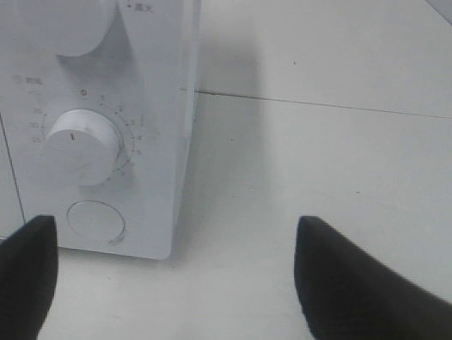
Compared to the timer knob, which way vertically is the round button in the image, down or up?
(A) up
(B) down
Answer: (B)
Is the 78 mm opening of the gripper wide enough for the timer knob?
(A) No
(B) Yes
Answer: (B)
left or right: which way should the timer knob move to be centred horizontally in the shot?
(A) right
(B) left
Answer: (A)
